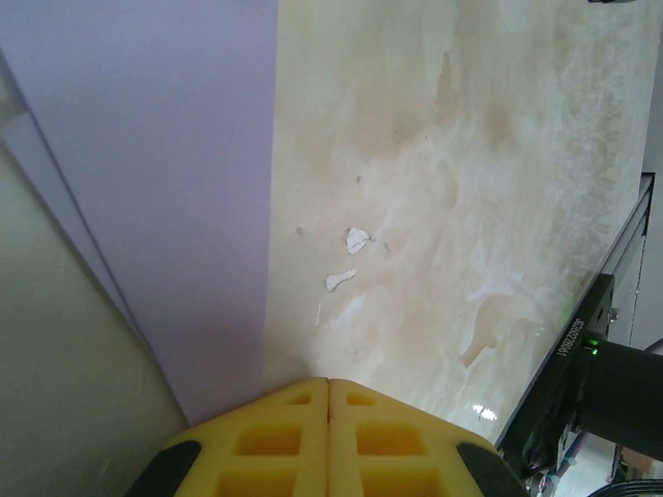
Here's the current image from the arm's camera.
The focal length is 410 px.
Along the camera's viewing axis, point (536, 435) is 224 mm out.
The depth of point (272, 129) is 76 mm.
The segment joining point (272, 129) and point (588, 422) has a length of 285 mm.
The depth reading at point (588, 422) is 256 mm.
